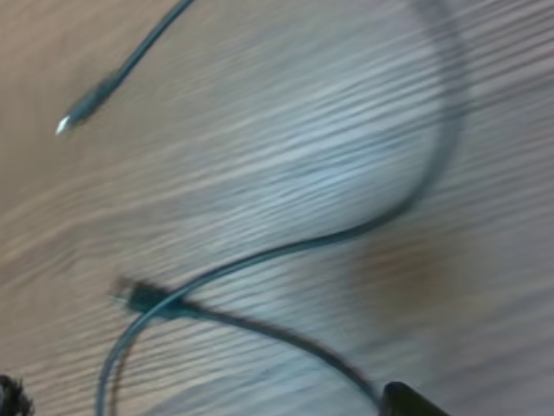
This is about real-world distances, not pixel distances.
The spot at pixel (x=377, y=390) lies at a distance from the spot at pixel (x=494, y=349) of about 5 cm.
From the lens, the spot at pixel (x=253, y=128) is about 27 cm away.
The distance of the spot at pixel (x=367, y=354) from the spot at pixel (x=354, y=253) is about 5 cm.
